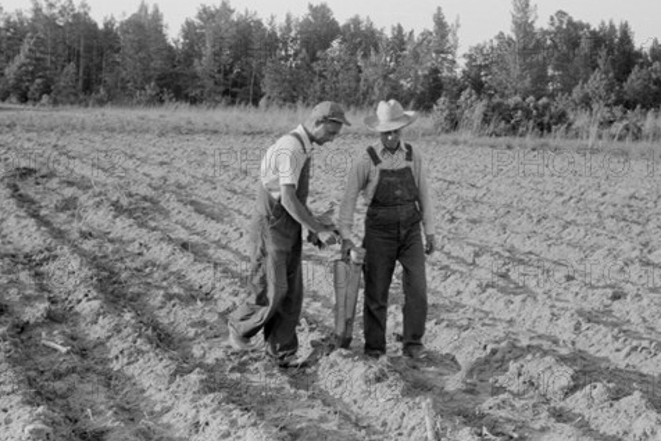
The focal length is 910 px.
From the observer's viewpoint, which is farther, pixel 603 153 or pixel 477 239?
pixel 603 153

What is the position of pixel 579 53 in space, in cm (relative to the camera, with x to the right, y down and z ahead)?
(1197, -803, 4334)

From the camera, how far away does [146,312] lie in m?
7.32

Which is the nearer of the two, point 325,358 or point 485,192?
point 325,358

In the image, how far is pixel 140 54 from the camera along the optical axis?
47.5 meters

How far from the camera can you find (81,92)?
4618 centimetres

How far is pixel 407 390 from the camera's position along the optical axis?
5538mm

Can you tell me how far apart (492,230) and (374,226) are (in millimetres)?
4378

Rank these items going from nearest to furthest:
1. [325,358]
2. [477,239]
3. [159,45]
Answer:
[325,358] → [477,239] → [159,45]

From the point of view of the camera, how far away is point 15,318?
271 inches

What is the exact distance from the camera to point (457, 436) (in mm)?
4774

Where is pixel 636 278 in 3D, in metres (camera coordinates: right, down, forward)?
(2.88, 0.54, 8.52)

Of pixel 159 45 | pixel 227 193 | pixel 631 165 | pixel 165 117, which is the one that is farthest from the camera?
pixel 159 45

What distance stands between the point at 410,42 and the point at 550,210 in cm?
3134

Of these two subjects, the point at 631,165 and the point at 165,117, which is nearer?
the point at 631,165

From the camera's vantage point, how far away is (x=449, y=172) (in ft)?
48.0

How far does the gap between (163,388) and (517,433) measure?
2.11 meters

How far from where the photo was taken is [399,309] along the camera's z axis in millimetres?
7445

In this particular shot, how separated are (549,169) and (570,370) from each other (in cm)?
965

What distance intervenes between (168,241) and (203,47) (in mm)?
42859

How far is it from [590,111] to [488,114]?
9.02 feet

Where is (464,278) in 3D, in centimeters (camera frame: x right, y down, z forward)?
(122, 53, 830)

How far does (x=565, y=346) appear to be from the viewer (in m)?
6.63
